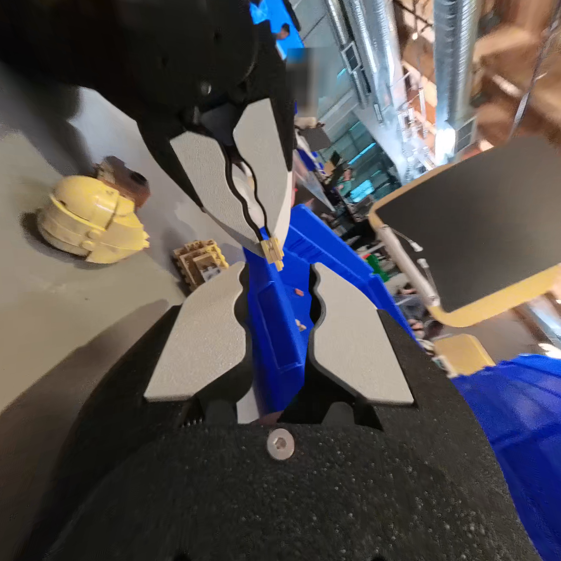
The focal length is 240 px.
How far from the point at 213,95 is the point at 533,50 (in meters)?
4.54

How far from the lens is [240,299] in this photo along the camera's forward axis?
9.9 cm

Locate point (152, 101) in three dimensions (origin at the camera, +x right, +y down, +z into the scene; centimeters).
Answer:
(-7.1, -9.9, 13.0)

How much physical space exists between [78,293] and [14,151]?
0.10m

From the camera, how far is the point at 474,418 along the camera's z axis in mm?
60

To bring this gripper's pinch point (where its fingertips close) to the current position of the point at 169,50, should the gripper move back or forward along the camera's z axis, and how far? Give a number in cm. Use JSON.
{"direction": "back", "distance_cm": 2.3}

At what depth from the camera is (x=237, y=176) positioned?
33.4cm

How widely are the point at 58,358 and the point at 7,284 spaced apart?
43 mm

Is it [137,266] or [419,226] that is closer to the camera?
[137,266]

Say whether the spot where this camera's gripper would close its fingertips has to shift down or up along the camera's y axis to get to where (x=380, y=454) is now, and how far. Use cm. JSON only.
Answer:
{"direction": "down", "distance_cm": 4.5}

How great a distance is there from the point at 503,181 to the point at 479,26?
4.31m

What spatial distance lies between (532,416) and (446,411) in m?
0.26

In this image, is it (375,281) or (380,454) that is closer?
(380,454)

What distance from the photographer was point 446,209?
539mm

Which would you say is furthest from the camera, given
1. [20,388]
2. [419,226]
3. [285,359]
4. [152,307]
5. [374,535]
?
[419,226]

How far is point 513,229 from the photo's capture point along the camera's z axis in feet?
1.63

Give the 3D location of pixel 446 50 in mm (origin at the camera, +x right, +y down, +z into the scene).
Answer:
(1878, -2603, 2670)

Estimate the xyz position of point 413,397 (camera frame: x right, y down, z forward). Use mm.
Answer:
(36, 32, 64)

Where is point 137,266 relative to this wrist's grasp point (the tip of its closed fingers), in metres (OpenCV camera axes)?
(-0.104, -0.001, 0.029)

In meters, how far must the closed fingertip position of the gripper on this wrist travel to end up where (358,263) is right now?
0.27

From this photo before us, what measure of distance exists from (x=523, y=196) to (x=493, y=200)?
60mm

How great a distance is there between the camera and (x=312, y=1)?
4.98 m

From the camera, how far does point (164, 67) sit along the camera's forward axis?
12.4cm

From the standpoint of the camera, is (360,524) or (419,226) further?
(419,226)

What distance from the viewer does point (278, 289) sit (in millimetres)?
217

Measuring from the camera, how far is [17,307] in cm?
11.1

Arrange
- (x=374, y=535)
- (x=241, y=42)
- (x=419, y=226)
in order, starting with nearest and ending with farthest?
(x=374, y=535), (x=241, y=42), (x=419, y=226)
